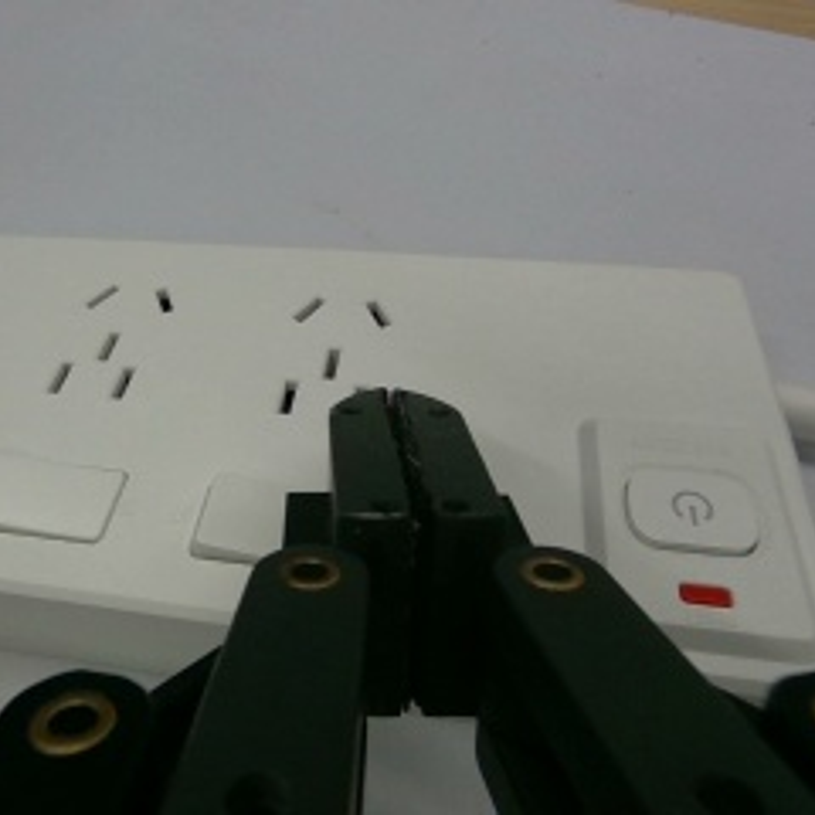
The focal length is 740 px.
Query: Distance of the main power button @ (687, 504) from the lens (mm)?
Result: 107mm.
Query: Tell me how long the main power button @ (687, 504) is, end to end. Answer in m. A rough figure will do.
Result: 0.02m.
